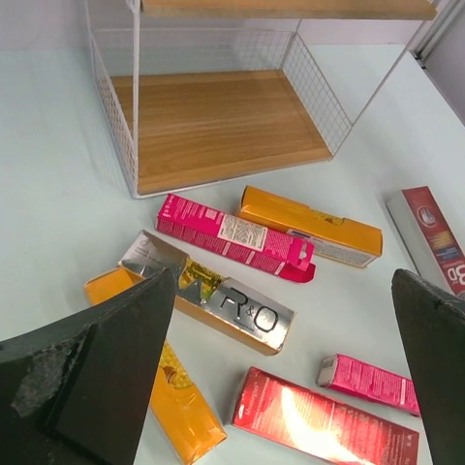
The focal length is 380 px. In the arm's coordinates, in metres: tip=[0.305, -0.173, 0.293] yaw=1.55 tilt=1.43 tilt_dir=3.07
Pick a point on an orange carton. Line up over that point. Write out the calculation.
Orange carton: at (346, 241)
Spot straight below the gripper: (195, 390)
Error right in the image ≈ 0.158 m
Error up in the image ≈ 0.173 m
Image right, in the arm's axes = (cos(yaw), sin(yaw)) = (cos(1.55), sin(1.55)) = (0.021, 1.000)
Image up, in the arm's axes = (-sin(yaw), cos(yaw)) = (-1.000, 0.021)
Move = error right × image right + error up × image up = 0.158 × (0.021, 1.000) + 0.173 × (-1.000, 0.021) = (-0.170, 0.162) m
Target = tip + move = (0.305, -0.173) + (-0.170, 0.162) = (0.135, -0.011) m
Length of the move = √((-0.170)² + 0.162²) = 0.235 m
Already lined up (within 0.02 m)? 0.235 ≥ 0.02, so no
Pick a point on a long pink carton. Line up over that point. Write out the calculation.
Long pink carton: at (270, 251)
Spot straight below the gripper: (195, 390)
Error right in the image ≈ 0.065 m
Error up in the image ≈ 0.150 m
Image right, in the arm's axes = (cos(yaw), sin(yaw)) = (cos(1.55), sin(1.55)) = (0.021, 1.000)
Image up, in the arm's axes = (-sin(yaw), cos(yaw)) = (-1.000, 0.021)
Move = error right × image right + error up × image up = 0.065 × (0.021, 1.000) + 0.150 × (-1.000, 0.021) = (-0.149, 0.068) m
Target = tip + move = (0.305, -0.173) + (-0.149, 0.068) = (0.156, -0.105) m
Length of the move = √((-0.149)² + 0.068²) = 0.164 m
Already lined up (within 0.02 m)? 0.164 ≥ 0.02, so no
